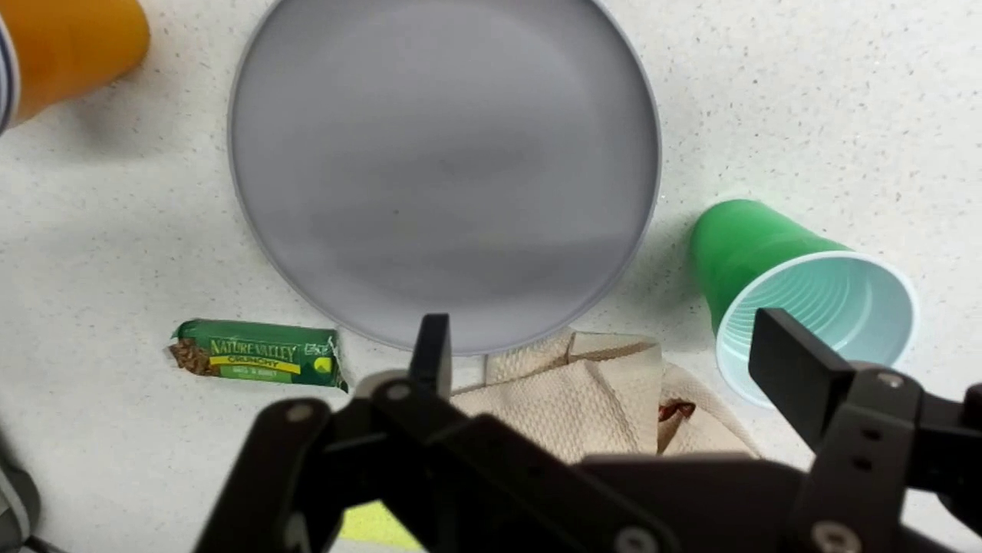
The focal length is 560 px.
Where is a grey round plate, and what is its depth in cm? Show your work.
Pixel: (446, 154)
Endpoints: (234, 178), (659, 178)
Span in pixels = 659 - 234 = 425 px
True span ~ 26.8 cm
Depth = focal length * true span / span in pixels = 560 * 26.8 / 425 = 35.3 cm
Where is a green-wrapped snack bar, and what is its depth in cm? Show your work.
Pixel: (261, 354)
Endpoints: (174, 343), (342, 360)
Span in pixels = sqrt((342 - 174)**2 + (360 - 343)**2) = 169 px
True span ~ 12.4 cm
Depth = focal length * true span / span in pixels = 560 * 12.4 / 169 = 41.1 cm
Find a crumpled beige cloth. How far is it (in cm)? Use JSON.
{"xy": [567, 400], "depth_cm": 41.1}
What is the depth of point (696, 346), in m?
0.412
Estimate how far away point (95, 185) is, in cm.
37.7
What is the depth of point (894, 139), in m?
0.339
